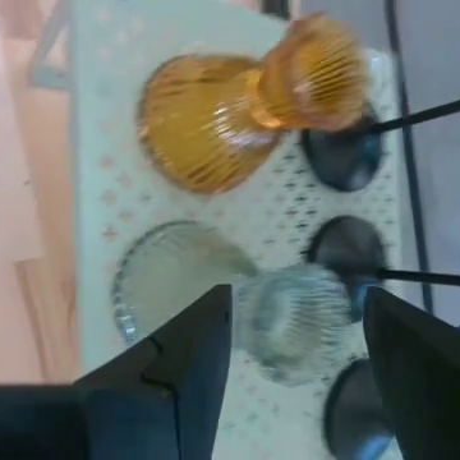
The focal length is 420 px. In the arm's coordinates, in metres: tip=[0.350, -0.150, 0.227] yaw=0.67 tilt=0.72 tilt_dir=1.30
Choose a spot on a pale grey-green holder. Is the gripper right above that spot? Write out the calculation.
Pale grey-green holder: pixel (291, 323)
Where the gripper would land: (156, 280)
Offset right in the picture ≈ 0.025 m
Offset up in the picture ≈ -0.013 m
Picture right, in the arm's axes = (cos(yaw), sin(yaw)) = (cos(0.67), sin(0.67)) = (0.784, 0.621)
Picture up, in the arm's axes = (-sin(yaw), cos(yaw)) = (-0.621, 0.784)
Move = offset right · picture right + offset up · picture up = 0.025 · (0.784, 0.621) + (-0.013) · (-0.621, 0.784) = (0.028, 0.005) m
New position = tip + move = (0.350, -0.150) + (0.028, 0.005) = (0.378, -0.145) m
Distance to move = √(0.028² + 0.005²) = 0.028 m
Lined up (within 0.02 m)? 0.028 ≥ 0.02, so no
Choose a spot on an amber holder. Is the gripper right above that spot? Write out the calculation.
Amber holder: pixel (248, 102)
Where the gripper would land: (156, 280)
Offset right in the picture ≈ 0.020 m
Offset up in the picture ≈ 0.073 m
Picture right, in the arm's axes = (cos(yaw), sin(yaw)) = (cos(0.67), sin(0.67)) = (0.784, 0.621)
Picture up, in the arm's axes = (-sin(yaw), cos(yaw)) = (-0.621, 0.784)
Move = offset right · picture right + offset up · picture up = 0.020 · (0.784, 0.621) + 0.073 · (-0.621, 0.784) = (-0.030, 0.070) m
New position = tip + move = (0.350, -0.150) + (-0.030, 0.070) = (0.320, -0.080) m
Distance to move = √((-0.030)² + 0.070²) = 0.076 m
Lined up (within 0.02 m)? 0.076 ≥ 0.02, so no
